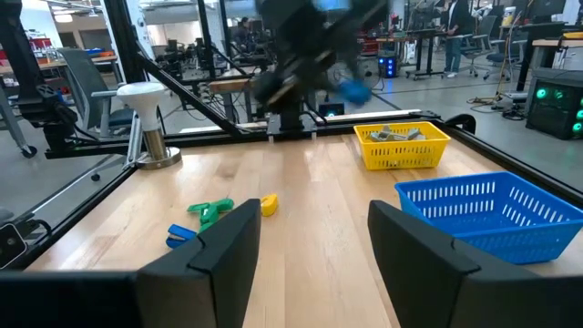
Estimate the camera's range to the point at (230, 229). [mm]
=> 80 millimetres
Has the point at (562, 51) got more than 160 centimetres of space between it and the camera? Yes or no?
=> yes
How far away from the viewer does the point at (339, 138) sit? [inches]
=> 29.0 inches
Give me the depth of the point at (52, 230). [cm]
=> 43.5 centimetres
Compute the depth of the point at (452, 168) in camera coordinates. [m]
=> 0.551 metres
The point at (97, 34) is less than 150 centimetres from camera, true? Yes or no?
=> no
